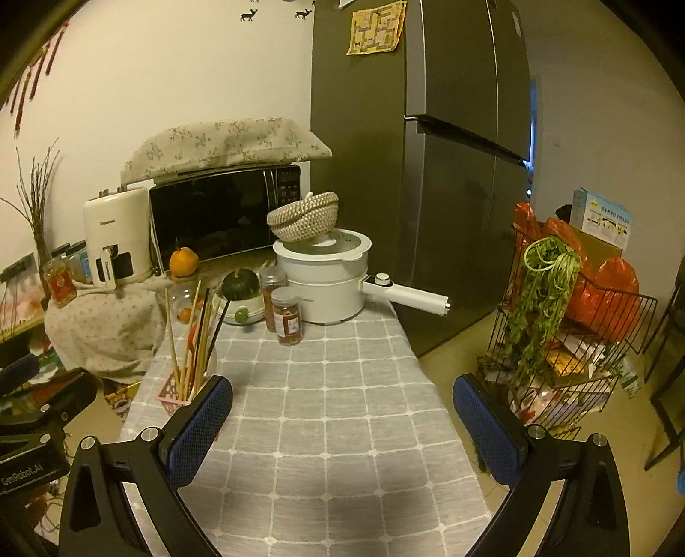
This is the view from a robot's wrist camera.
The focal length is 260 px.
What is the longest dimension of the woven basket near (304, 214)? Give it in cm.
16.0 cm
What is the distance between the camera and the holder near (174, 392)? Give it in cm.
33.5 cm
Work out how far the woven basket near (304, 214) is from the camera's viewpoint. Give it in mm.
537 mm
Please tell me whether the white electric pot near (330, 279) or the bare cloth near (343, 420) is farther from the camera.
the white electric pot
